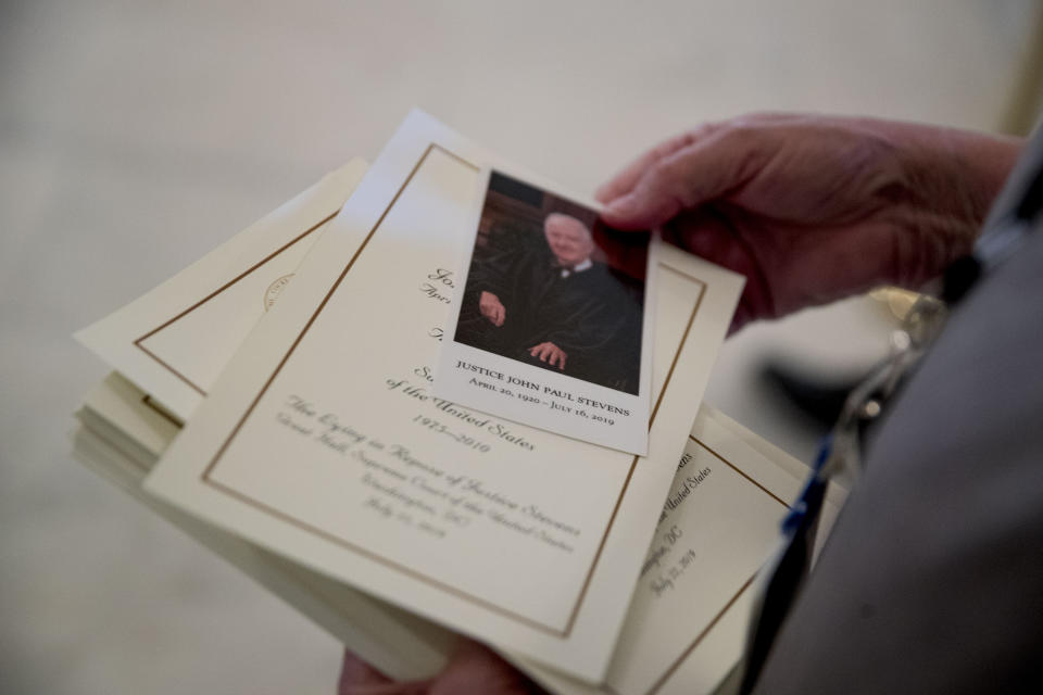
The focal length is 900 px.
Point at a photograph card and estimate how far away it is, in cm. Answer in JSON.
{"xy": [552, 318], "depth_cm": 27.9}
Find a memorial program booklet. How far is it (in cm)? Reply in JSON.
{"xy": [432, 459], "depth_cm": 24.3}
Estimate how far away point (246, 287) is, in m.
0.267
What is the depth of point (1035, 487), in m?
0.178
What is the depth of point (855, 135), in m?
0.340
